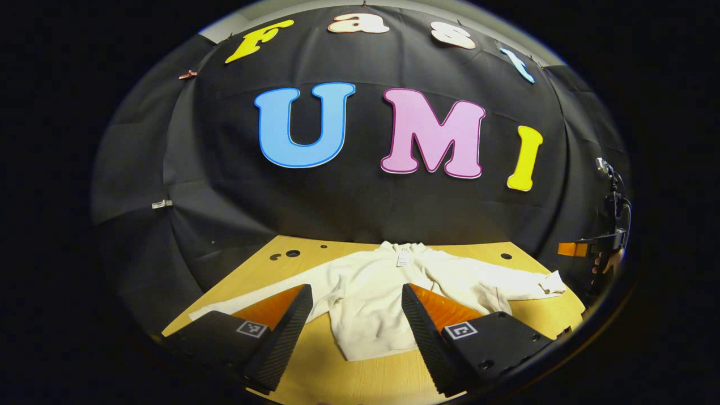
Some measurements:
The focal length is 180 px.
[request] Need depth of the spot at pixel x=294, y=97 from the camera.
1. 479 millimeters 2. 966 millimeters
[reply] 1. 479 millimeters
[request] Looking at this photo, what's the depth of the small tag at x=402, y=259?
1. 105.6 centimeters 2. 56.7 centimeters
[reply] 2. 56.7 centimeters
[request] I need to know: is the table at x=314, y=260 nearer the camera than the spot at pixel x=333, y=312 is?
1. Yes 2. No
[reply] 2. No
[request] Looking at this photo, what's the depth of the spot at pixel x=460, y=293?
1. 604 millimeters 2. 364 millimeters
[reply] 2. 364 millimeters
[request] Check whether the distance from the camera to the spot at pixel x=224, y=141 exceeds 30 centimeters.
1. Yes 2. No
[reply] 1. Yes
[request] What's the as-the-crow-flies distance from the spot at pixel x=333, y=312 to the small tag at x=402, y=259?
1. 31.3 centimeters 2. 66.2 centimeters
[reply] 1. 31.3 centimeters
